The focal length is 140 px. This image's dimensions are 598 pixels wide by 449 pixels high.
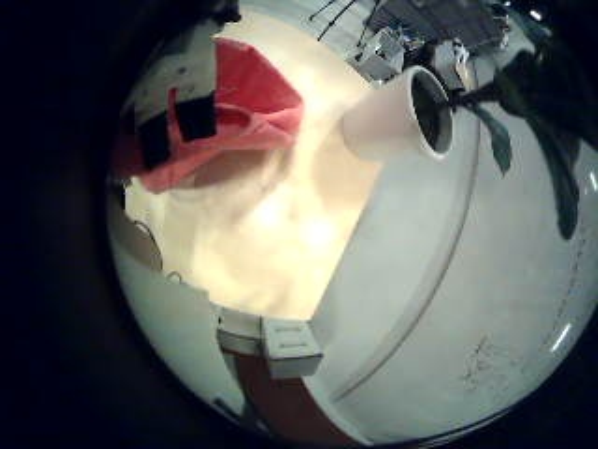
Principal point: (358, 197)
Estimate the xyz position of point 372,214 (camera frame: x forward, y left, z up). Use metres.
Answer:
(1.045, -0.107, -0.125)

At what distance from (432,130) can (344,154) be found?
0.228 m

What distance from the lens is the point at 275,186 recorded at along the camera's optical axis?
27.6cm

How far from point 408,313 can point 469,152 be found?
941 mm

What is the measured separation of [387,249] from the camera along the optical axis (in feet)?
2.709

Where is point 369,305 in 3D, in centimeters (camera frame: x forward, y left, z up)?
(73.2, -6.5, -67.2)

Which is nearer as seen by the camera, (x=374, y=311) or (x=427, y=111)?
(x=427, y=111)

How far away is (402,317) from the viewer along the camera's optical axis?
1.860ft

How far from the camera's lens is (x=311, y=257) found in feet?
1.123

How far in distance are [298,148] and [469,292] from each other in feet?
2.607

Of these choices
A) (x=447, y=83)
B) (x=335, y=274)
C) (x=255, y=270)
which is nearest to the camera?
(x=255, y=270)

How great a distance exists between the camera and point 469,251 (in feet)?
1.592

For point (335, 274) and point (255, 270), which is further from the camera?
point (335, 274)

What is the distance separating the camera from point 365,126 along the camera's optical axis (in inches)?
10.24

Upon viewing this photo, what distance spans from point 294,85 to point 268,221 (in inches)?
12.74

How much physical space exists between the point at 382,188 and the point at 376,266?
57.5 centimetres

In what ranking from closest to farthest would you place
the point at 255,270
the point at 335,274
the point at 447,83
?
1. the point at 255,270
2. the point at 447,83
3. the point at 335,274

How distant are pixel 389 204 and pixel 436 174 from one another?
1.206ft

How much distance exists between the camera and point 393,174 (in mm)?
1048

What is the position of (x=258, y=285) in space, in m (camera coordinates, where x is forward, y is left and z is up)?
(0.268, 0.252, -0.221)

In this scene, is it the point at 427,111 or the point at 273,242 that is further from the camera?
the point at 273,242

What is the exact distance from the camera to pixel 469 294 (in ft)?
1.321

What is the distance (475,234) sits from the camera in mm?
495
